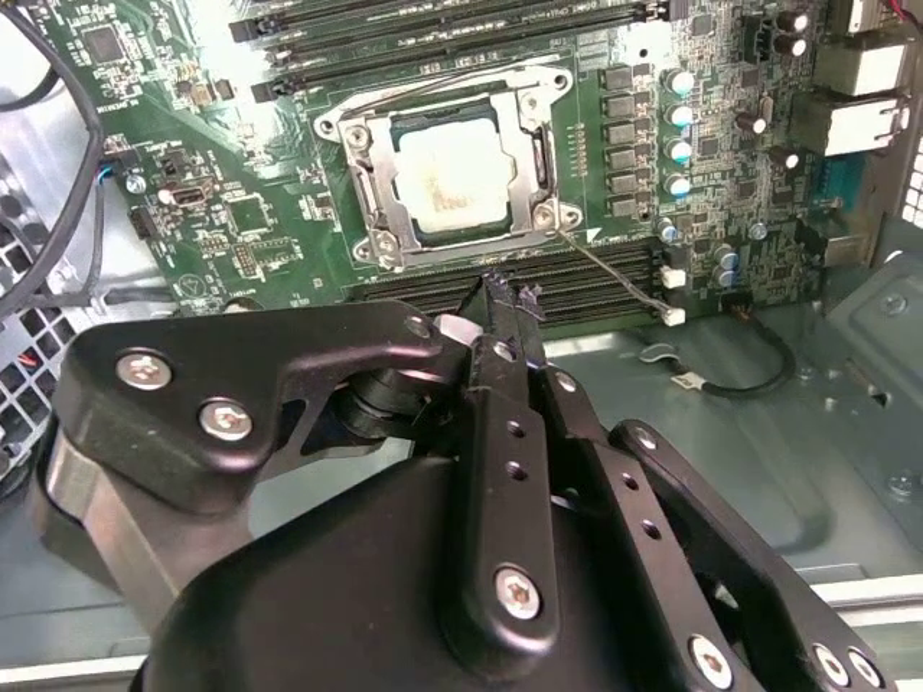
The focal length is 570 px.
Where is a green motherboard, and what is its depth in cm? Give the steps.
Location: (312, 152)
Edge pixels: (108, 162), (819, 162)
Apparent size = 819 − 108 = 711 px
Actual size ≈ 29.5 cm
Depth = focal length × actual size / apparent size = 570 × 29.5 / 711 = 23.6 cm
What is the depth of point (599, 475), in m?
0.093
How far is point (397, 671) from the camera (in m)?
0.056
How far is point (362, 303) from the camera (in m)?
0.108
